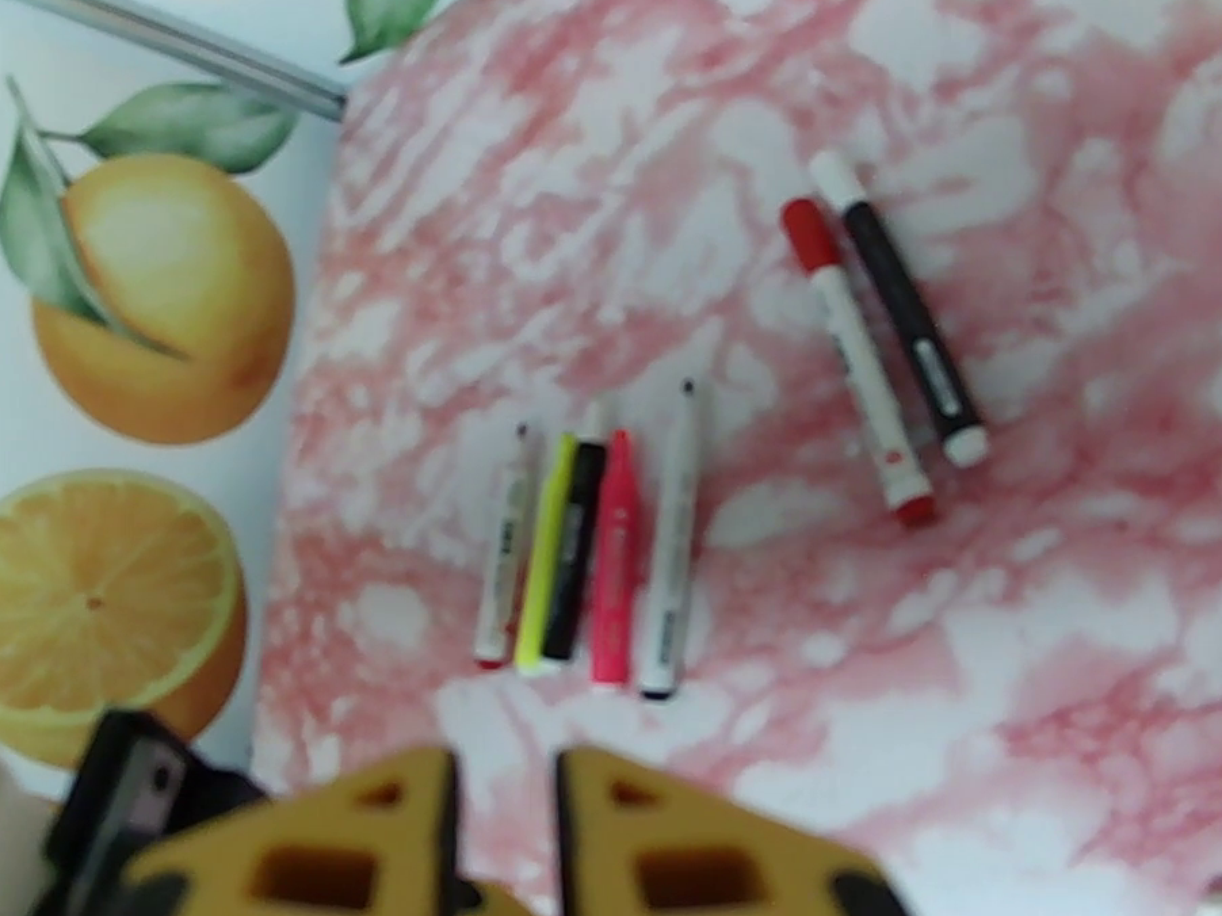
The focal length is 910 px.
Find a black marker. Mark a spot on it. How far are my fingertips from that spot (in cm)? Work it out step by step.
Where the fingertips would meet: pixel (536, 795), depth ≈ 9.0 cm
Black marker: pixel (590, 455), depth ≈ 42.2 cm
Ahead = object depth - fingertip depth = 42.2 - 9.0 = 33.2 cm
Right of the fingertips ≈ 3.2 cm
Down from the fingertips ≈ 0.2 cm
Distance = √(ahead² + right² + down²) = √(33.2² + 3.2² + 0.2²) = 33.4 cm
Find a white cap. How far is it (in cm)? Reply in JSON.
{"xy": [836, 180], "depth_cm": 34.3}
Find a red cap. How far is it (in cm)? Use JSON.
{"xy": [806, 229], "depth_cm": 34.9}
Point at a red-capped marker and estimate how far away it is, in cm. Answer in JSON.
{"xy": [902, 480], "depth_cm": 28.4}
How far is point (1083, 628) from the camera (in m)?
0.228
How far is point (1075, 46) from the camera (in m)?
0.273
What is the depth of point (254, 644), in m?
0.782
